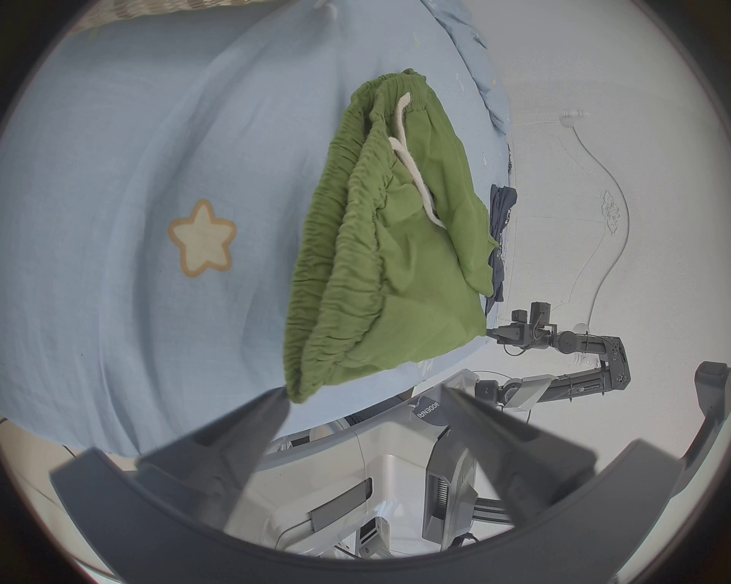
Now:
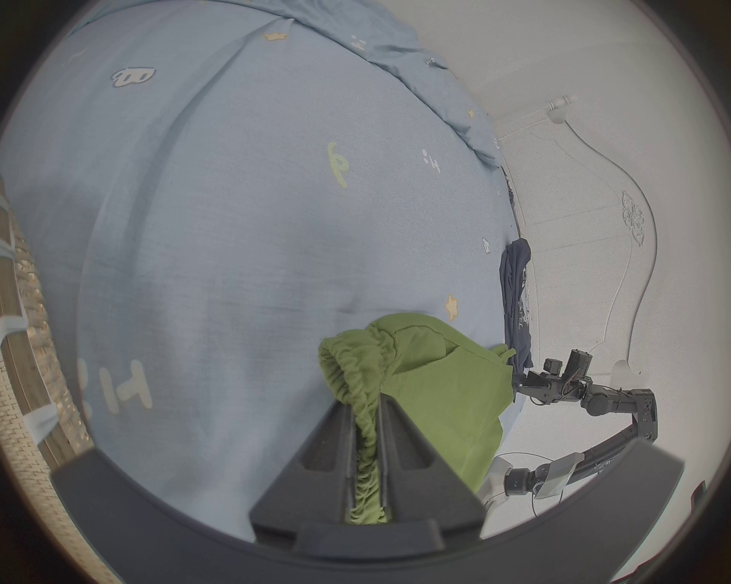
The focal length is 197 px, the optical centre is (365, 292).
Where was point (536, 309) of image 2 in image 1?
[511, 262]
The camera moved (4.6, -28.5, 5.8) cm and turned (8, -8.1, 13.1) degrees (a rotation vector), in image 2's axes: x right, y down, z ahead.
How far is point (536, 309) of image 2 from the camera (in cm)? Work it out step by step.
Same point in image 1: (511, 262)
Lens distortion: too large to triangulate
Depth ≈ 69.3 cm
